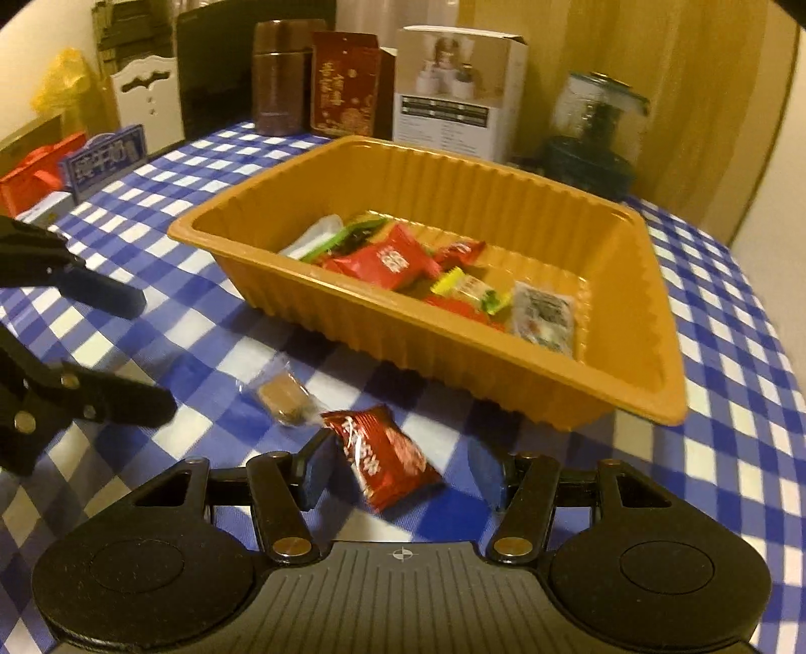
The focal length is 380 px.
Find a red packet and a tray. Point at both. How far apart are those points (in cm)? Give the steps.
Red packet: pixel (382, 458), depth ≈ 14.8 cm
Tray: pixel (504, 393), depth ≈ 17.5 cm
Difference in the image plane ≈ 6.1 cm
Depth difference = 17.5 − 14.8 = 2.7 cm
Straight-line distance = √(difference in the image plane² + depth difference²) = √(6.1² + 2.7²) = 6.7 cm
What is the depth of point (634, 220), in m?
0.236
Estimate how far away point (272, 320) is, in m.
0.222
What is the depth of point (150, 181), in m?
0.372
